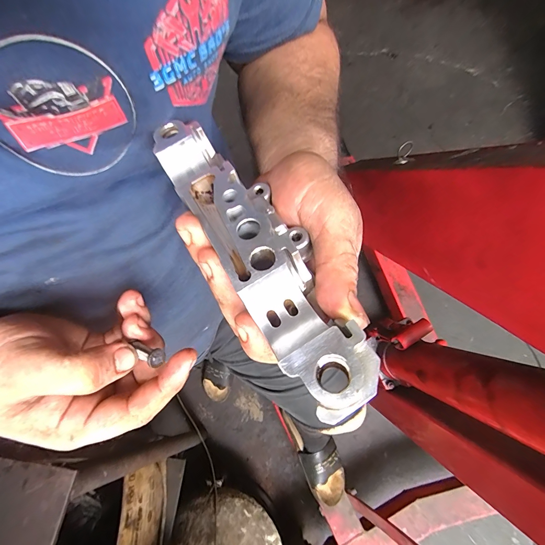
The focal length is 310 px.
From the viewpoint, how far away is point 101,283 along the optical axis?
0.232 metres

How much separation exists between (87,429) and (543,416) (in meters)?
0.377

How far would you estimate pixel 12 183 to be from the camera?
171 mm

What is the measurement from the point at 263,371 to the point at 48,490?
317 millimetres

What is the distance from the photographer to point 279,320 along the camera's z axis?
0.139m

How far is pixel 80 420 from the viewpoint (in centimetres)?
16.9

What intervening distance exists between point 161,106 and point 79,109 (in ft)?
0.147

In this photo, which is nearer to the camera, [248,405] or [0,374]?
[0,374]

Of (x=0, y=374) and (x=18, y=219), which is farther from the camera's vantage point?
(x=18, y=219)

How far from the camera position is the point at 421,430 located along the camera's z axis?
0.566 meters

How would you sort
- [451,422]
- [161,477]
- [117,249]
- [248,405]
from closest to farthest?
[117,249]
[451,422]
[161,477]
[248,405]

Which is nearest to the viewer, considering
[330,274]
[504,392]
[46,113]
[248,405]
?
[330,274]

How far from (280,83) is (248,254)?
0.589 feet

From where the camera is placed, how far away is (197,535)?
0.817 metres

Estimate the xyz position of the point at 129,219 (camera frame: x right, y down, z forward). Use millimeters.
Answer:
(-104, -38, 225)

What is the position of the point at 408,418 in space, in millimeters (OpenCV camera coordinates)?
(265, 285, 604)

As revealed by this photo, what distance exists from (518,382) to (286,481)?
98.6 centimetres

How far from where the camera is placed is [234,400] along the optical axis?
1.194 metres

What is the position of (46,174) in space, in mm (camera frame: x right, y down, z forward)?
(-127, -55, 175)

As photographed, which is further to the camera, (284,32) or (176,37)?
(284,32)

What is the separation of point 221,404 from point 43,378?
3.672 ft

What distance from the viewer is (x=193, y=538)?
0.810 m

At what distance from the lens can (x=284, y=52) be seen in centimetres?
26.4
